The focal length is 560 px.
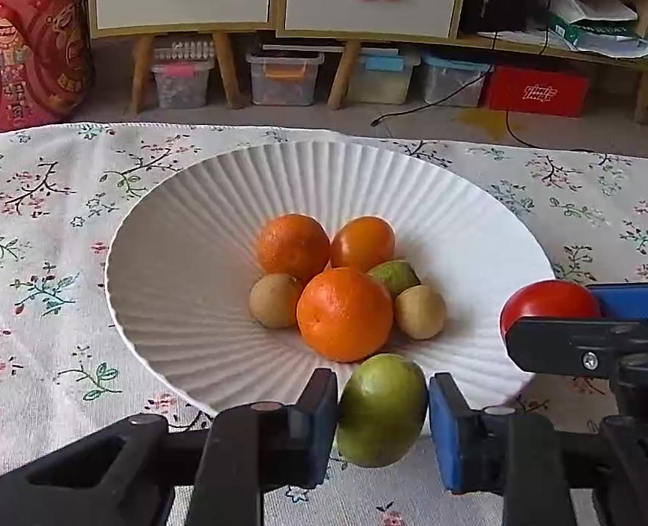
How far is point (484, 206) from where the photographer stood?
304 mm

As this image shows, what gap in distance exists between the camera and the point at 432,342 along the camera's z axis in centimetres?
25.2

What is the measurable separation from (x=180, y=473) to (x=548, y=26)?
137.9 centimetres

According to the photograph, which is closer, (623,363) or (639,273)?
(623,363)

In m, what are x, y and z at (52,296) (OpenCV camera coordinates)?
(-0.145, 0.018, 0.272)

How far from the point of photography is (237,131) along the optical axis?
423mm

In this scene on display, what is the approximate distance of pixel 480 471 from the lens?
0.321ft

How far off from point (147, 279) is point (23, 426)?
8.9 cm

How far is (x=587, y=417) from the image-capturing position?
238mm

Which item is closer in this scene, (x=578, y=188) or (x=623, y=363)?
(x=623, y=363)

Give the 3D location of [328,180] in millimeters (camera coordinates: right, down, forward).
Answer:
(2, -49, 329)

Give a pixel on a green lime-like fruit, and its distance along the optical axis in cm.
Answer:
(382, 408), 13.8 cm

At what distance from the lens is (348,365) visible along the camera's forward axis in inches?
9.63

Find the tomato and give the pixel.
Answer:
[548,305]

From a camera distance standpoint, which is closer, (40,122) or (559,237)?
(559,237)

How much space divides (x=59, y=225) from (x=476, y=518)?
28.5cm

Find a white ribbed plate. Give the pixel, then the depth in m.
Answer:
(173, 222), 0.281 m

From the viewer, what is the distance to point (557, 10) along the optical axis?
118.9 cm

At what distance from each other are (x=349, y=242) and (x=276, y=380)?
9.0cm

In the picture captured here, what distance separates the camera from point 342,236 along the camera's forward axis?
0.933ft
